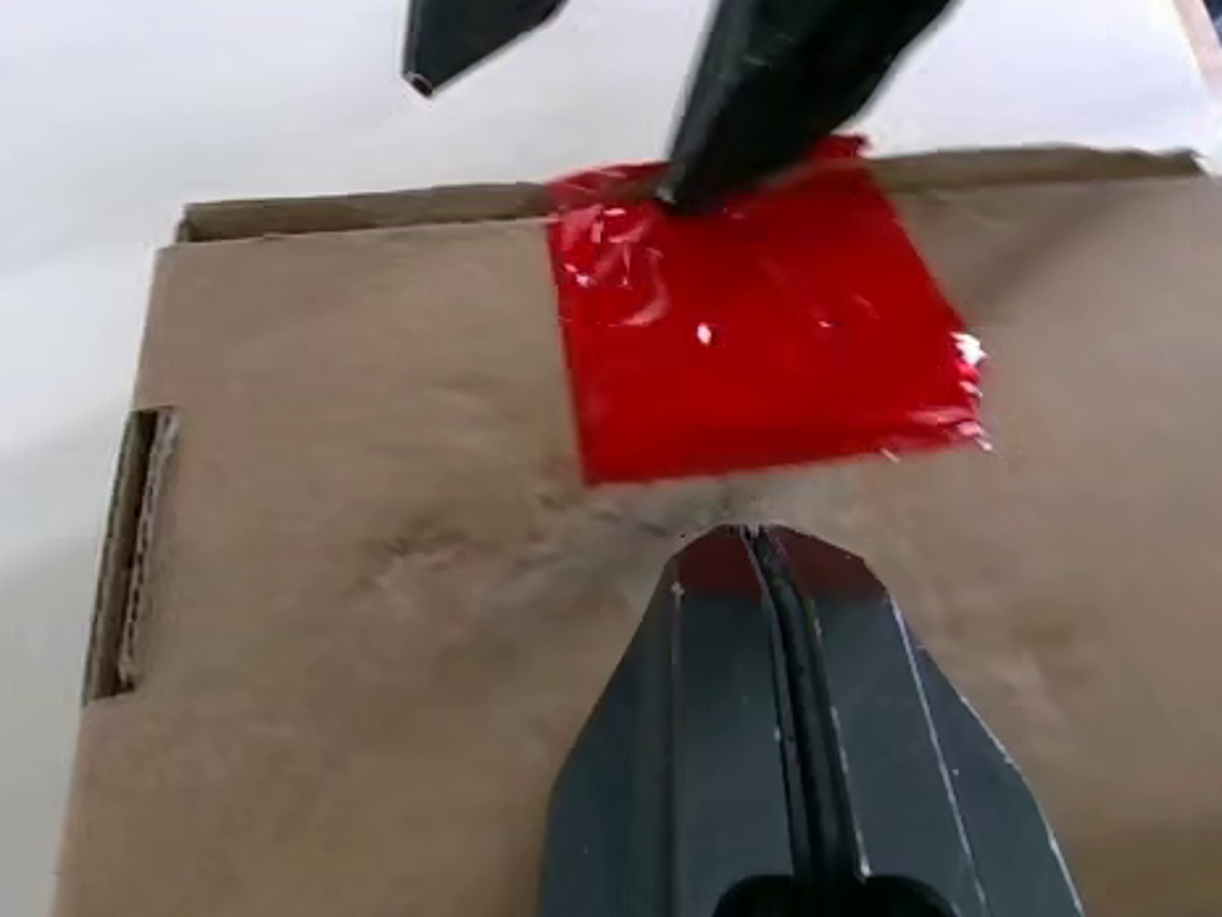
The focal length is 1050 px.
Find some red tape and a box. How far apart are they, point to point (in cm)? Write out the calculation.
Red tape: pixel (775, 330), depth ≈ 12.5 cm
Box: pixel (1202, 594), depth ≈ 10.6 cm
Gap across the image ≈ 5.2 cm
Depth gap = 12.5 − 10.6 = 1.9 cm
Straight-line distance = √(gap across the image² + depth gap²) = √(5.2² + 1.9²) = 5.5 cm
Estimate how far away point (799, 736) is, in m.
0.064
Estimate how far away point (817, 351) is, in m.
0.123
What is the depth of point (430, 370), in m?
0.118
